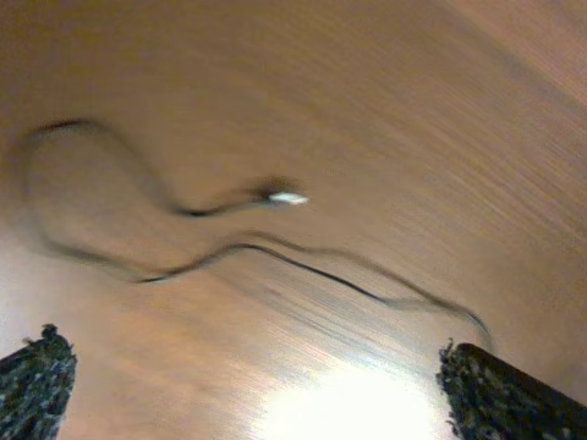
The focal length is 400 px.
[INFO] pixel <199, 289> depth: 32.0 centimeters.
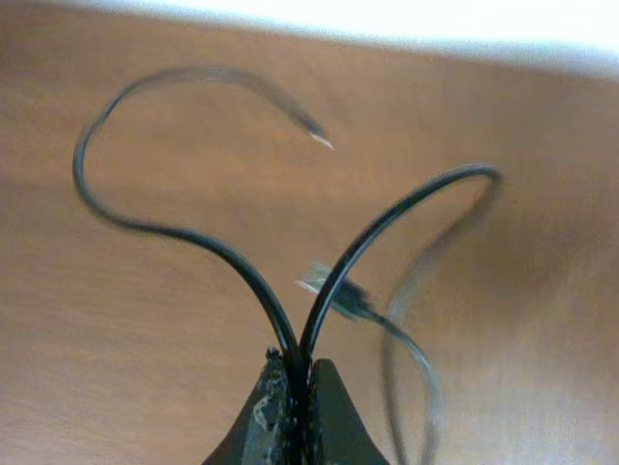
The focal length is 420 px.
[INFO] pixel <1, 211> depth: 30.2 centimeters.
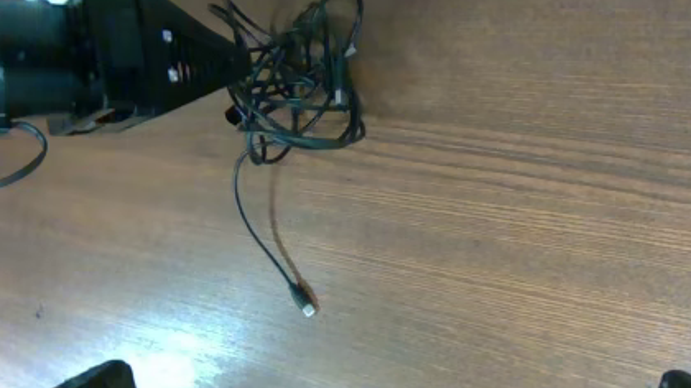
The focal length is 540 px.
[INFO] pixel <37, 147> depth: 61.6 centimeters.
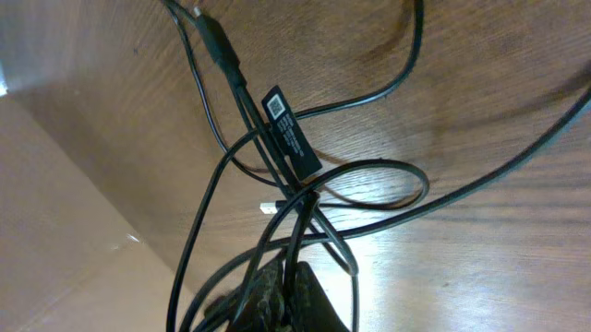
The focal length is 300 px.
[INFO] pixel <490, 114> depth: 12.7 centimeters.
